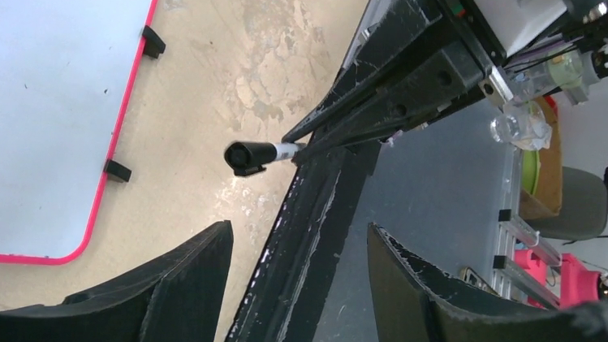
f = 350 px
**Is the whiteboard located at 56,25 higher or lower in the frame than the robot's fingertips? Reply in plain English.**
In the frame, the whiteboard located at 56,25 appears higher than the robot's fingertips.

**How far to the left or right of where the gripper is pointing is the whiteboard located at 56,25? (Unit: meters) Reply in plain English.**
Seen from the wrist camera, the whiteboard located at 56,25 is offset from the fingertips by 0.21 m left.

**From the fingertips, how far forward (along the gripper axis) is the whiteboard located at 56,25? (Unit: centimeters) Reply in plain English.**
For the fingertips to be even with the whiteboard located at 56,25, the arm must advance 20 cm.

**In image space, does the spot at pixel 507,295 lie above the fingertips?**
No.

